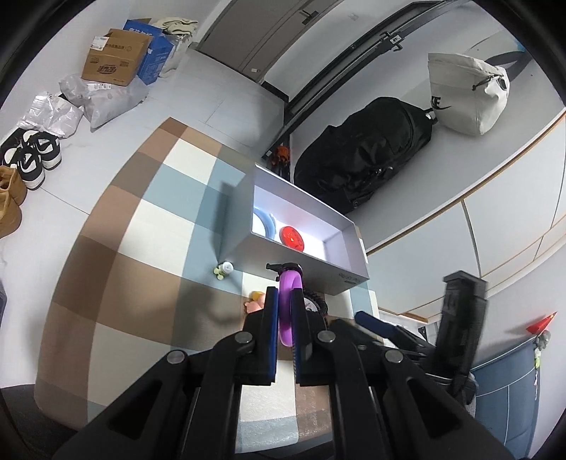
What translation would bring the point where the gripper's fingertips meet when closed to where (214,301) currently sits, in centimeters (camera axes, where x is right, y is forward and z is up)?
(-6.2, 5.9, -2.0)

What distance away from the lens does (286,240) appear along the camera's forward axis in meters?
0.287

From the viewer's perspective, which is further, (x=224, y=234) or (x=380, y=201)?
(x=380, y=201)

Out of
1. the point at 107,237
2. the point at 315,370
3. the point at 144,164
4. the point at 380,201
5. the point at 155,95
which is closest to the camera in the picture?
the point at 315,370

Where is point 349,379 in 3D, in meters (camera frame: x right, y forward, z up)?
(0.020, 0.052, -0.040)

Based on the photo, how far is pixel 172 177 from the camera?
0.221 metres

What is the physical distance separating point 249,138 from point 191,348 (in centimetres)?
128.0

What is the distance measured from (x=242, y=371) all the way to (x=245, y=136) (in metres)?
1.331

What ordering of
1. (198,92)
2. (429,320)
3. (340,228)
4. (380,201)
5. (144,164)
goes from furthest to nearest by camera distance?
(429,320)
(198,92)
(380,201)
(340,228)
(144,164)

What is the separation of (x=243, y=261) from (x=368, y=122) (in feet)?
1.747

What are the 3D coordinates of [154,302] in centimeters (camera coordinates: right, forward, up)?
(-10.4, 15.0, -5.0)

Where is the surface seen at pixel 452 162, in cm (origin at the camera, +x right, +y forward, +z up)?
(43.3, 40.2, 20.1)

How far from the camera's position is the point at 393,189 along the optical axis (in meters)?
0.550

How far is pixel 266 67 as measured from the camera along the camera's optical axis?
5.782 ft

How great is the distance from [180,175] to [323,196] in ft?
1.474

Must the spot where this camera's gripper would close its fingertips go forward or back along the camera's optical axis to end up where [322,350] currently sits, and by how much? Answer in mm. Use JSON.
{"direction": "back", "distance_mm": 61}

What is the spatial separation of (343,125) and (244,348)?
2.218ft

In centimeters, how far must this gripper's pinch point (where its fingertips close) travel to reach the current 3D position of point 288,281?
1.4

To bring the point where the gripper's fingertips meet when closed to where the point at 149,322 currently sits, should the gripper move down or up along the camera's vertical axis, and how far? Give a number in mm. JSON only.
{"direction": "down", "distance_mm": 29}

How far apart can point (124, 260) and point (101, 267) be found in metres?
0.023

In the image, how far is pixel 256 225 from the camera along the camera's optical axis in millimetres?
272

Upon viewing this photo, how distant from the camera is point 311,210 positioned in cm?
29.5

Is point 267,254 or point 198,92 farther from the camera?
point 198,92

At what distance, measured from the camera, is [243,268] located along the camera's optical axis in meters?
0.220

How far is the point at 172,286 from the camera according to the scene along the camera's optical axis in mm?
169

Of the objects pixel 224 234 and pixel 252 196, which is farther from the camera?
pixel 224 234

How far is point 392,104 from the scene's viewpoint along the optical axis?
460 millimetres
